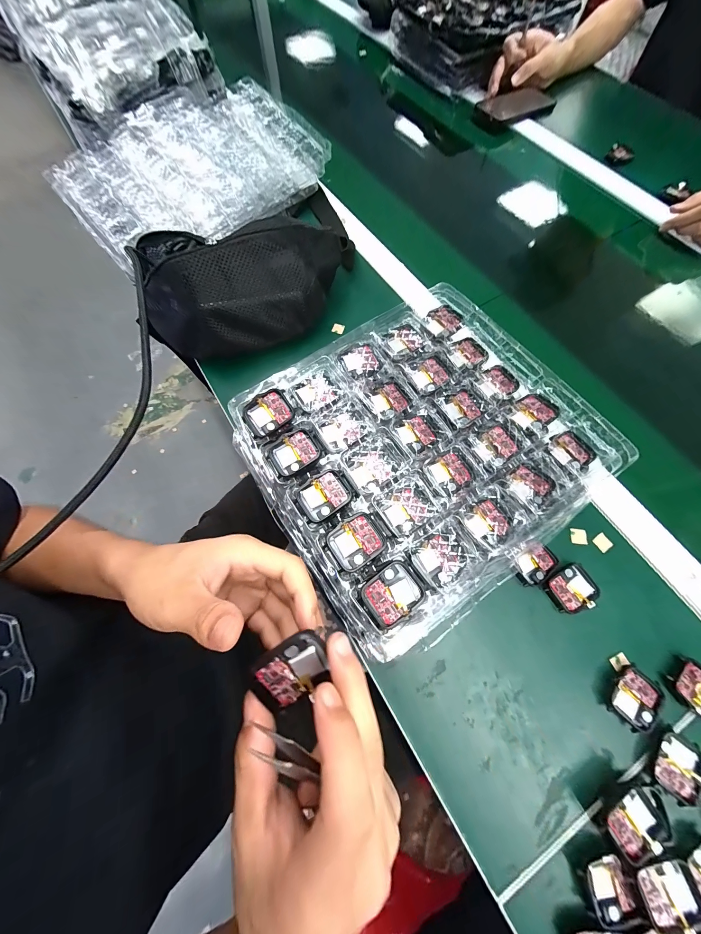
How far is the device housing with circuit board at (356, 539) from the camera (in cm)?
24.3
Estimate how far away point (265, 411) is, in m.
0.281
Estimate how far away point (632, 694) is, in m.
0.260
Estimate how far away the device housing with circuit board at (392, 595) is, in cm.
22.8
